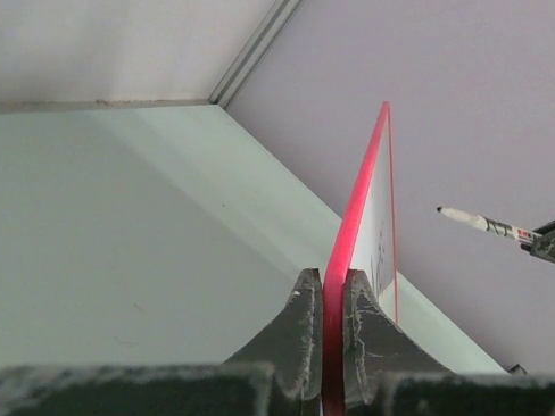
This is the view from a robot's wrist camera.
What's the camera's distance to the point at (x=539, y=117)?
1) 263.7 centimetres
2) 37.8 centimetres
3) 72.3 centimetres
4) 138.1 centimetres
Answer: 3
Using depth, how far is the point at (x=539, y=117) from the point at (x=148, y=352)?
1) 30.2 centimetres
2) 65.9 centimetres
Answer: 2
Estimate how far from the lens the point at (x=248, y=197) is.
1) 40.7 centimetres
2) 70.0 centimetres
Answer: 2
Can you tell me whether the point at (x=505, y=148) or the point at (x=148, y=352) is closer to the camera?
1) the point at (x=148, y=352)
2) the point at (x=505, y=148)
Answer: 1
Of the point at (x=304, y=263) and the point at (x=472, y=150), which has the smaller depth?
1) the point at (x=472, y=150)
2) the point at (x=304, y=263)
Answer: 2
How far does the point at (x=472, y=150) sit from the point at (x=304, y=263)?
1) 111.7 centimetres
2) 19.8 centimetres
3) 35.3 centimetres
4) 62.8 centimetres
Answer: 3
